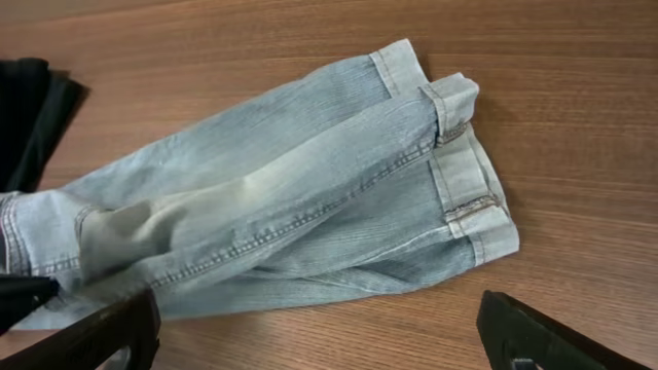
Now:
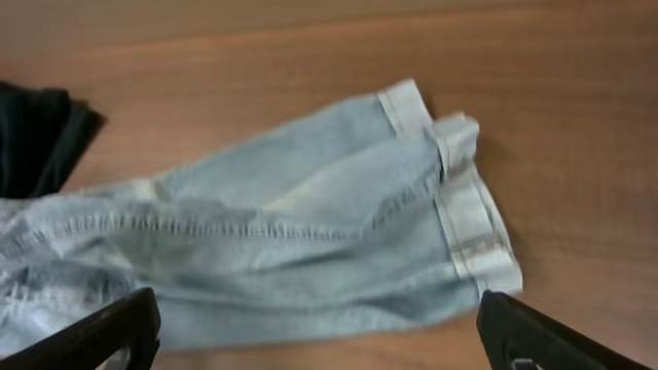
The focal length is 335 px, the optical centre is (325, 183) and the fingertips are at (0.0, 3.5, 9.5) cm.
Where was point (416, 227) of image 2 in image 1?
[409, 189]
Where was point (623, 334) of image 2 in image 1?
[618, 291]
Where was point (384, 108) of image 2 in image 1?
[377, 69]
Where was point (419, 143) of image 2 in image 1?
[416, 104]
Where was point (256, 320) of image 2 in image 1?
[251, 288]
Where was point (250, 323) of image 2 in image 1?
[244, 292]
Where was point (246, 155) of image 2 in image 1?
[235, 122]
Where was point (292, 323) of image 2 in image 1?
[286, 290]
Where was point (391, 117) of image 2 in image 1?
[385, 79]
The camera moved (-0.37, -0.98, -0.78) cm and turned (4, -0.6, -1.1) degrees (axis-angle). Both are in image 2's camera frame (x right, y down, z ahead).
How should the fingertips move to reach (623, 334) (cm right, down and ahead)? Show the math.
Match in image 1: (618, 291)
Lens distortion: small
Corrected for the turn = (618, 291) rotated by (-4, 0.6, 1.1) degrees = (630, 325)
Parallax in y = 325 − 334 = -9 px, too small to triangulate
Depth ≈ 21.2 cm
Right of the camera ≈ 19.1 cm
Down from the camera ≈ 9.7 cm
From the fingertips = (right, down, depth) − fingertips = (19.1, 9.7, 21.2) − (0.0, 3.5, 9.5) = (19.1, 6.2, 11.7) cm
Would closing now pinch that exact spot? no
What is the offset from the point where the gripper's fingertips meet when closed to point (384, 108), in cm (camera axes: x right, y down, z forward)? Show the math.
Match in image 1: (377, 69)
Lens distortion: small
Corrected for the turn = (377, 69) rotated by (-4, 0.6, 1.1) degrees = (381, 95)
Parallax in y = 95 − 108 = -13 px
Pixels from centre = 95 − 183 = -88 px
Depth = (focal length × move down − pixels from centre × move ahead) ÷ parallax = (335 × (-0.98) − (-88) × (-0.78)) ÷ (-13) = (-328.3 − 68.64) ÷ (-13) = -396.94 ÷ (-13) = 30.5 cm
Right of the camera = (x − centre x) × depth ÷ focal length = (384 − 325) × 30.5 ÷ 335 = 5.4 cm
Down from the camera = (y − centre y) × depth ÷ focal length = (108 − 183) × 30.5 ÷ 335 = -6.8 cm
From the fingertips = (right, down, depth) − fingertips = (5.4, -6.8, 30.5) − (0.0, 3.5, 9.5) = (5.4, -10.3, 21.0) cm
Would closing now pinch that exact spot? no
